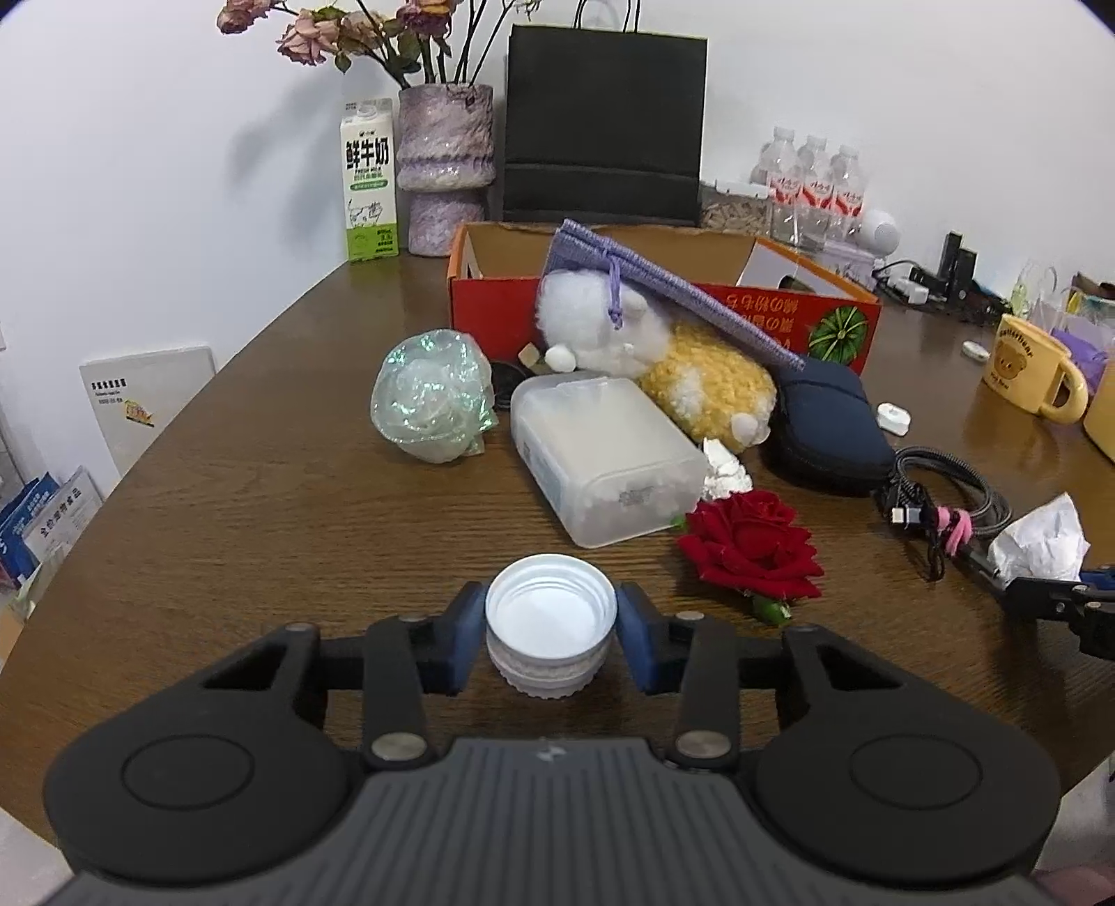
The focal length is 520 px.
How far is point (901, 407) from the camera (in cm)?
35.3
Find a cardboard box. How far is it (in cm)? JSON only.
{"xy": [810, 309], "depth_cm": 34.0}
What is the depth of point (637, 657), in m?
0.11
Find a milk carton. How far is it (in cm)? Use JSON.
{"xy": [366, 127], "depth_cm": 55.5}
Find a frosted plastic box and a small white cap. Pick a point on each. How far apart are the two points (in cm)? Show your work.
Frosted plastic box: at (613, 467), depth ≈ 20.9 cm
Small white cap: at (892, 417), depth ≈ 31.7 cm
Difference in the image plane ≈ 22.3 cm
Depth difference = 31.7 - 20.9 = 10.8 cm
Total distance = √(difference in the image plane² + depth difference²) = √(22.3² + 10.8²) = 24.8 cm
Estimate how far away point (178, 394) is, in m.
0.87
